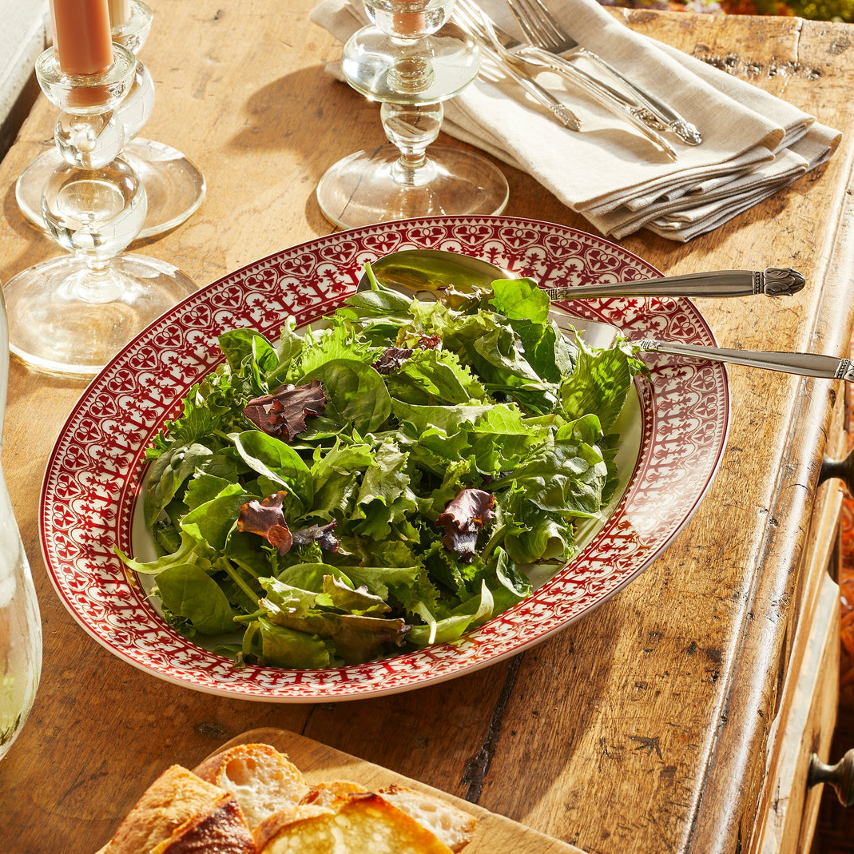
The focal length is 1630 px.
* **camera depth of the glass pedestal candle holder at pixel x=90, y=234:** 39 in
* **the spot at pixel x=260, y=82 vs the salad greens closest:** the salad greens
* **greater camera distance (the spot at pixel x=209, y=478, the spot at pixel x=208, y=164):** the spot at pixel x=208, y=164
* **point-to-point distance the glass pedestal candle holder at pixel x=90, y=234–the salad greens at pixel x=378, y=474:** 11 in
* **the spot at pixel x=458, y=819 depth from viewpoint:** 28 in
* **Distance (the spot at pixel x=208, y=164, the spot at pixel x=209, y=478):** 16 in
